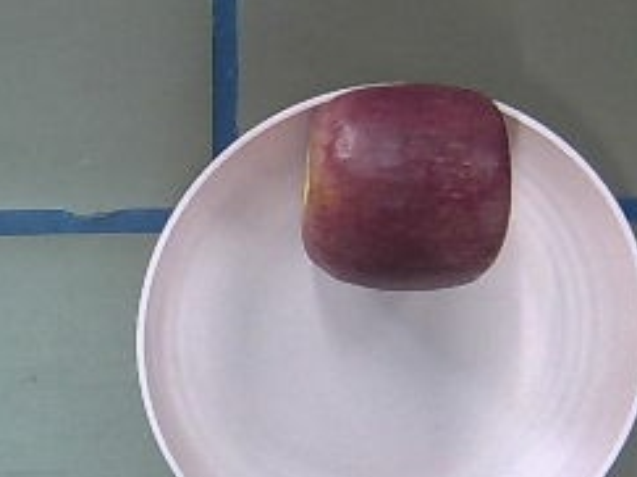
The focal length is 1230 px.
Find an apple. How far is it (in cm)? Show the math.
Position in the image: (405, 187)
Edge pixels: (301, 183), (508, 191)
Apparent span = sqrt((508 - 301)^2 + (191 - 183)^2) = 207 px
Real span: about 7.0 cm
Distance = focal length * real span / apparent span = 1230 * 7.0 / 207 = 41.6 cm
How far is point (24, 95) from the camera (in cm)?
48.5
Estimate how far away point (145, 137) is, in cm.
48.7
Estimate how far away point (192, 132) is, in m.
0.487
